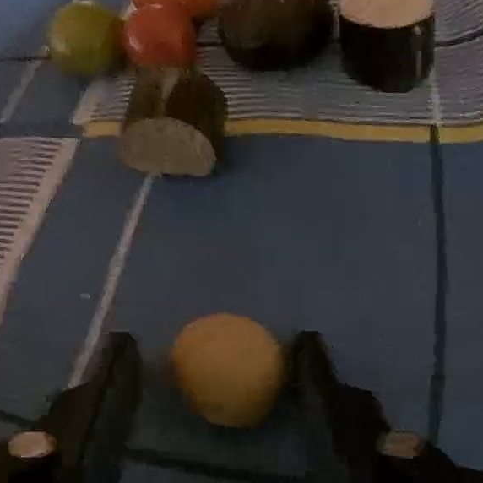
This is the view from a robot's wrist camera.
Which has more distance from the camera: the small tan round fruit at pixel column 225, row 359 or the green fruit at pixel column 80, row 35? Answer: The green fruit
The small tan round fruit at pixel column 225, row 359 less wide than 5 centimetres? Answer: Yep
